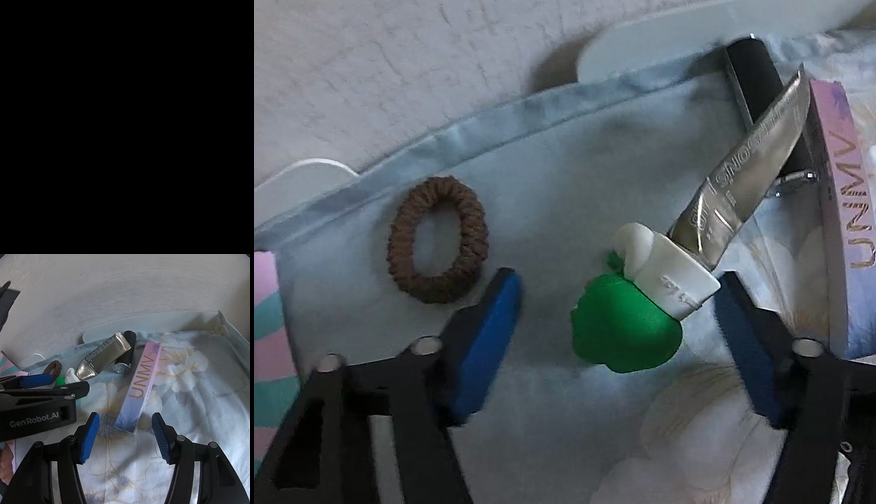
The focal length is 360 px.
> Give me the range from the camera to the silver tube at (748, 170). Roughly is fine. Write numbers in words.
Ten centimetres
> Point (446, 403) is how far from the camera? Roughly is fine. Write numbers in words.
Seven centimetres
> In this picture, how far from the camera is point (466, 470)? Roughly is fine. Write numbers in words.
Fifteen centimetres
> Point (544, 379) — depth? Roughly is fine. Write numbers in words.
Sixteen centimetres
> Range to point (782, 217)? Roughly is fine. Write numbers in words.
Fifteen centimetres
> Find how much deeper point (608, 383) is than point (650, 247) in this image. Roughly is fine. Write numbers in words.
Five centimetres
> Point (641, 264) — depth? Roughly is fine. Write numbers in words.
Eleven centimetres
